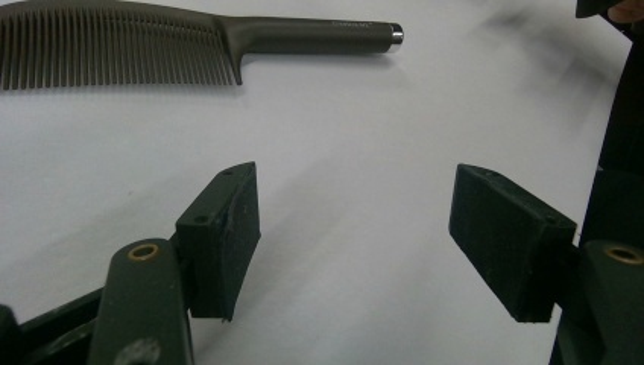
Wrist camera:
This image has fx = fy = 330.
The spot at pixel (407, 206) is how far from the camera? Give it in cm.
17.6 centimetres
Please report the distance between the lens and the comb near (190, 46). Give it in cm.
16.9 centimetres
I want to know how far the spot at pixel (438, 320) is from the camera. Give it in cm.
15.0 centimetres
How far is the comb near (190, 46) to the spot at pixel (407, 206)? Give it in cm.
14.0 centimetres
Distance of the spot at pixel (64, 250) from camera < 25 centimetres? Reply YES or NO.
YES
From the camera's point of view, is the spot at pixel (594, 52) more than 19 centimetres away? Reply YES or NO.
YES
